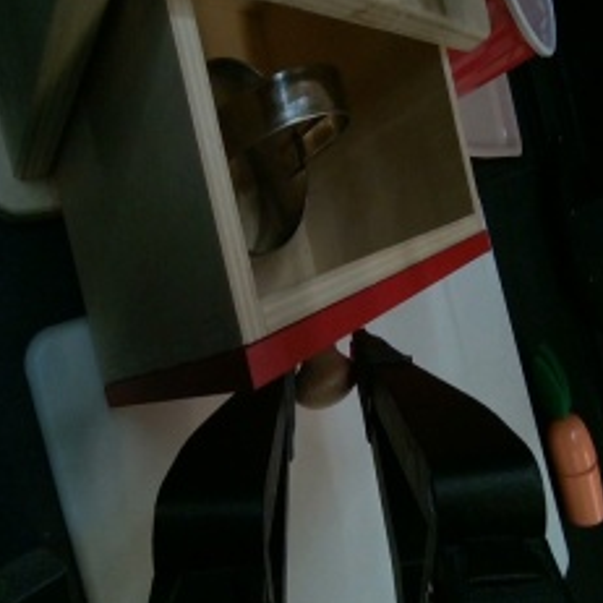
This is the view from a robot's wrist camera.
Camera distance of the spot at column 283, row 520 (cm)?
Its depth is about 10.9 centimeters.
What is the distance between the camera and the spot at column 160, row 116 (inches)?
Estimated at 3.6 inches.
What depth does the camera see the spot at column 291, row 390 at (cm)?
The spot at column 291, row 390 sits about 11.9 centimeters away.
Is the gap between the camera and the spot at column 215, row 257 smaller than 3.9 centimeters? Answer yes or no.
no
